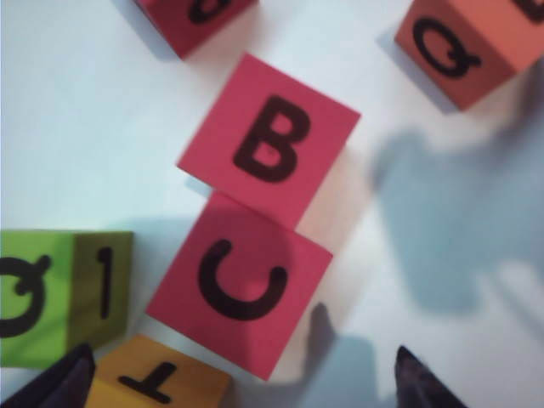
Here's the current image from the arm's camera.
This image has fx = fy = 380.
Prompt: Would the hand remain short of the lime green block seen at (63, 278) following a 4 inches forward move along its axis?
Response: No

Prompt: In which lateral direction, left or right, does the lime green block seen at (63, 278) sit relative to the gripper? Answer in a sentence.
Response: In the photo, the lime green block seen at (63, 278) is found to the left of the gripper.

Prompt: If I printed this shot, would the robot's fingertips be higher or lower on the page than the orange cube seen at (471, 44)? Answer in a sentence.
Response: The robot's fingertips are lower in the shot.

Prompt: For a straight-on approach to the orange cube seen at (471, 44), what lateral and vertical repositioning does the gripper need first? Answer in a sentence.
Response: The end effector points straight at the orange cube seen at (471, 44) after shifting 3.2 inches to the right and 2.4 inches up.

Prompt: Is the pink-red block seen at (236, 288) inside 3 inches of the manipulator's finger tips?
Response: Yes

